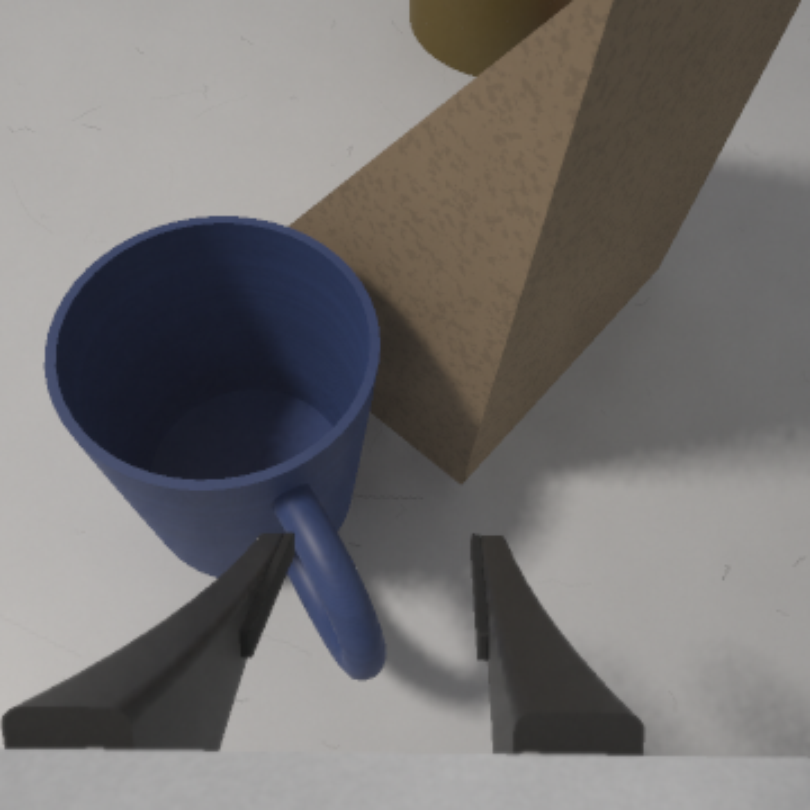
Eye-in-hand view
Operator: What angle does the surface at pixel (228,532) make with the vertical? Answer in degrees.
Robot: 4
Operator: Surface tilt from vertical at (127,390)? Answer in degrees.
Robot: 4
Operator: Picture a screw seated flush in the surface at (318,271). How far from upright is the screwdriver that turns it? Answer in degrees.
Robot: 86
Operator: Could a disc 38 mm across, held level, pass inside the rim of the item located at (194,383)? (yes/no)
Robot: Yes
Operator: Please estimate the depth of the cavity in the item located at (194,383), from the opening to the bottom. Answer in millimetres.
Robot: 74
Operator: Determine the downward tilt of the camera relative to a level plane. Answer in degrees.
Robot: 61
